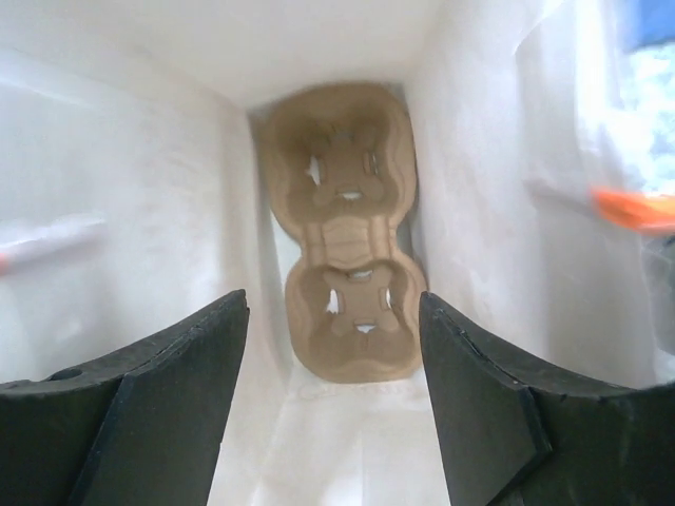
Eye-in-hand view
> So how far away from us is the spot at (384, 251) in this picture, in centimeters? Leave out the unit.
31.8
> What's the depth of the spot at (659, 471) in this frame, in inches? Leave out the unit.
1.5
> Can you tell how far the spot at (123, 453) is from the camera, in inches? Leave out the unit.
2.7
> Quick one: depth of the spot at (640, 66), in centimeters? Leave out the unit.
31.6
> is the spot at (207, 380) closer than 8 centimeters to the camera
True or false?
False.
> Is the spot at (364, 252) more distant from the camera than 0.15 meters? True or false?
True.
